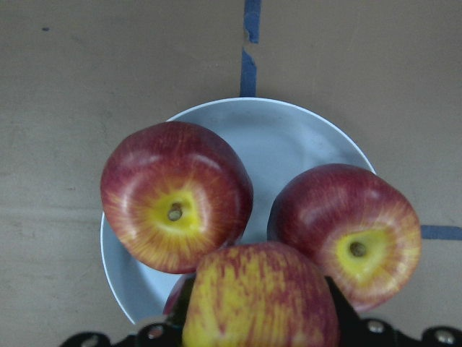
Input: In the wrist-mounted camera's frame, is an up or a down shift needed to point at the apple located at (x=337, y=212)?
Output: up
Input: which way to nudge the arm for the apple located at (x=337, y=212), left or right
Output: right
